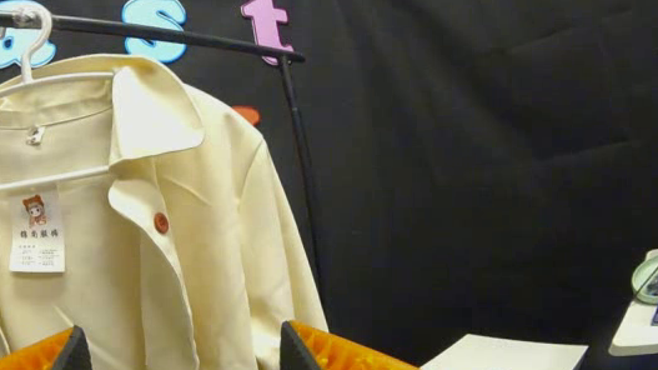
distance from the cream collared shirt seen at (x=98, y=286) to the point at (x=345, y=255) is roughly 120.0 centimeters
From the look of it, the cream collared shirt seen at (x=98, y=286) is 30.7 centimeters from the camera.
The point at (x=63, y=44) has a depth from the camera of 82.9 centimeters.
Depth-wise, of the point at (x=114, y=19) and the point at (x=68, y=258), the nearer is the point at (x=68, y=258).
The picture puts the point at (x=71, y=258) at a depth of 30.3 centimeters.
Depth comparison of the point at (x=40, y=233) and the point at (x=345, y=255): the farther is the point at (x=345, y=255).
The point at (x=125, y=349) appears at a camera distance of 30.5 centimeters.
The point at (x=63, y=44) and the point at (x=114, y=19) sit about 18.5 centimeters from each other.
